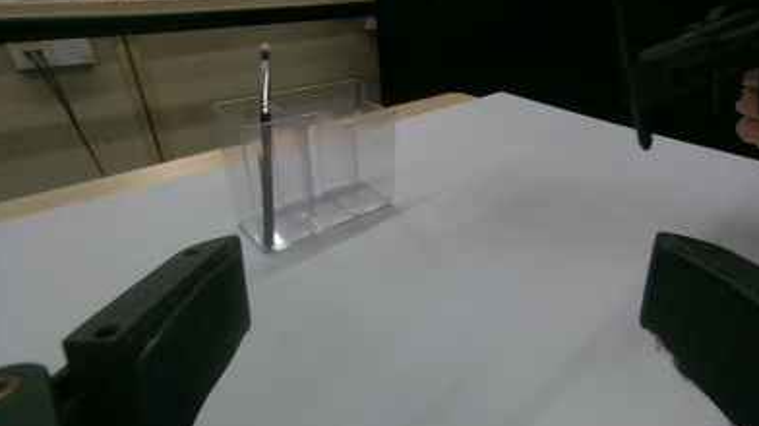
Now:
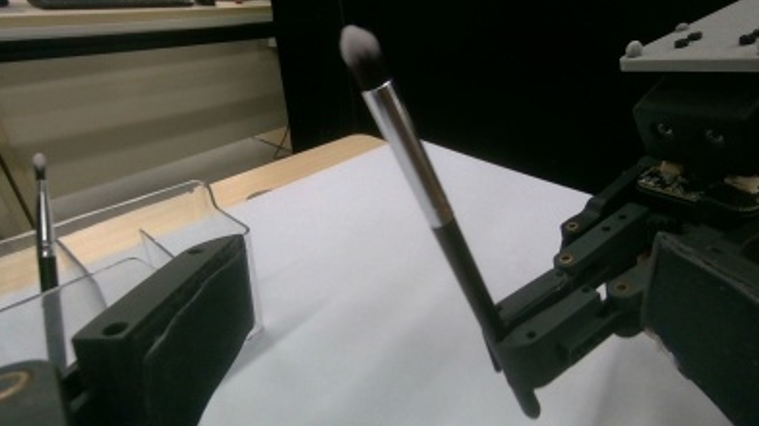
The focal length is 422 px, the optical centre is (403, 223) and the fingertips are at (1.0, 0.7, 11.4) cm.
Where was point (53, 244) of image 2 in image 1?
[269, 102]
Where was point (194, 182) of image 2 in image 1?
[355, 81]
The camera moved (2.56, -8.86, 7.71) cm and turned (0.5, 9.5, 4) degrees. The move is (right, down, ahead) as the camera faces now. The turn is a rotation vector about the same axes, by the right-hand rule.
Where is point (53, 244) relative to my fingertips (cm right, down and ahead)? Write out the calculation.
Same point in image 1: (269, 102)
Lens distortion: small
With the camera's turn undone = (269, 102) rotated by (-0.5, -9.5, -4) degrees = (179, 110)
Shift in y = 110 - 244 = -134 px
Pixels from centre = 110 - 223 = -113 px
Depth = (focal length * move down - pixels from centre * move ahead) / shift = (422 * (-8.86) - (-113) * 7.71) / (-134) = (-3738.92 - (-871.23)) / (-134) = -2867.69 / (-134) = 21.4 cm
Right of the camera ~ -18.0 cm
Down from the camera ~ 1.1 cm
From the fingertips = (right, down, depth) - fingertips = (-18.0, 1.1, 21.4) - (1.0, 0.7, 11.4) = (-19.0, 0.4, 10.0) cm
Between the fingers? no
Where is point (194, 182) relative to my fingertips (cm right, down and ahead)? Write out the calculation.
Same point in image 1: (355, 81)
Lens distortion: small
With the camera's turn undone = (355, 81) rotated by (-0.5, -9.5, -4) degrees = (272, 86)
Shift in y = 86 - 182 = -96 px
Pixels from centre = 86 - 223 = -137 px
Depth = (focal length * move down - pixels from centre * move ahead) / shift = (422 * (-8.86) - (-137) * 7.71) / (-96) = (-3738.92 - (-1056.27)) / (-96) = -2682.65 / (-96) = 27.9 cm
Right of the camera = (x - centre x) * depth / focal length = (194 - 403) * 27.9 / 422 = -13.8 cm
Down from the camera = (y - centre y) * depth / focal length = (182 - 223) * 27.9 / 422 = -2.7 cm
From the fingertips = (right, down, depth) - fingertips = (-13.8, -2.7, 27.9) - (1.0, 0.7, 11.4) = (-14.8, -3.4, 16.5) cm
Between the fingers? no
